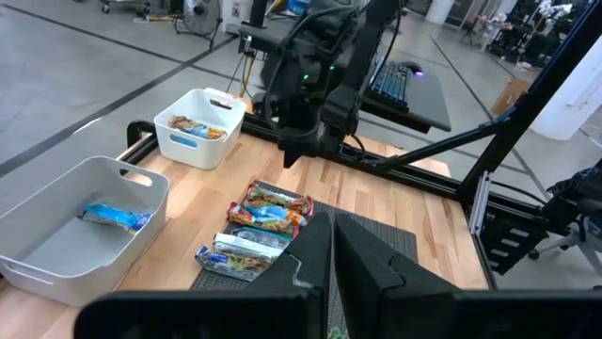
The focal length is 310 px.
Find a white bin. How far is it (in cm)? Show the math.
Pixel: (68, 255)
Opposite edges: (53, 181), (120, 279)
Size in the image = sqrt((120 - 53)^2 + (279 - 181)^2) = 119 px
True size: about 16.8 cm
Depth = focal length * true size / size in the image = 310 * 16.8 / 119 = 43.8 cm
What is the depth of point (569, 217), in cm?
74.0
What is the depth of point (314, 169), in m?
0.731
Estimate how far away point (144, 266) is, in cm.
44.1
